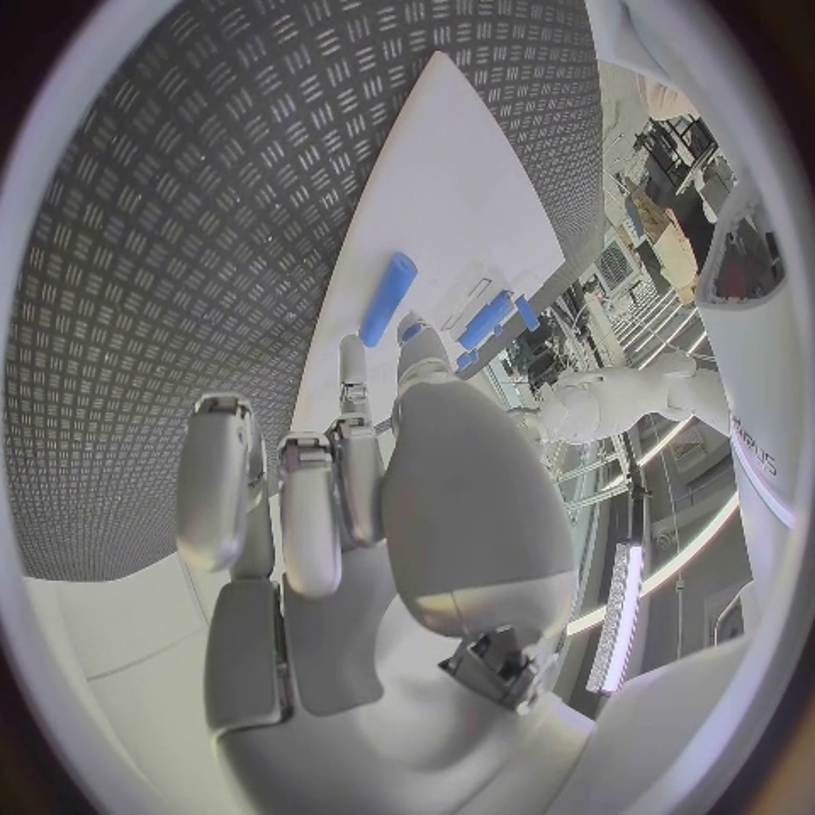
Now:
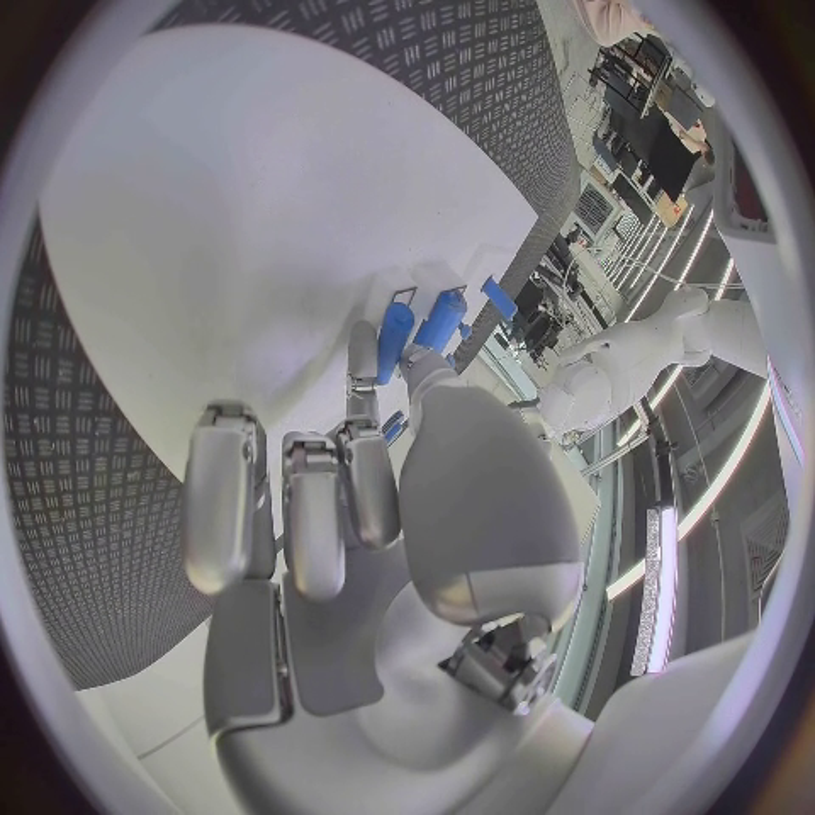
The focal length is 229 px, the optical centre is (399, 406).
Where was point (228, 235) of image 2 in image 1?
[441, 203]
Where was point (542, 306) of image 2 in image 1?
[549, 342]
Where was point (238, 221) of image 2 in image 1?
[447, 200]
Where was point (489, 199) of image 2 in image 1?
[538, 240]
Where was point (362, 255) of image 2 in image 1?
[473, 248]
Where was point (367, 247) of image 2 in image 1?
[477, 244]
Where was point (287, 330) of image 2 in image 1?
[427, 270]
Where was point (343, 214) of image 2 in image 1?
[478, 222]
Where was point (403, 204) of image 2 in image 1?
[500, 229]
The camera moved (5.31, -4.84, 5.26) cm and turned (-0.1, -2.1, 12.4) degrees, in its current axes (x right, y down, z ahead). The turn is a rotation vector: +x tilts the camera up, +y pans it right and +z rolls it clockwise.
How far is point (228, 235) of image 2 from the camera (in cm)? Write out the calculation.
In image 1: (441, 203)
Lens distortion: too large to triangulate
Depth ≈ 4.5 cm
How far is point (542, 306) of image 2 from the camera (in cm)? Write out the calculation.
In image 1: (549, 342)
Lens distortion: too large to triangulate
Depth ≈ 141.9 cm
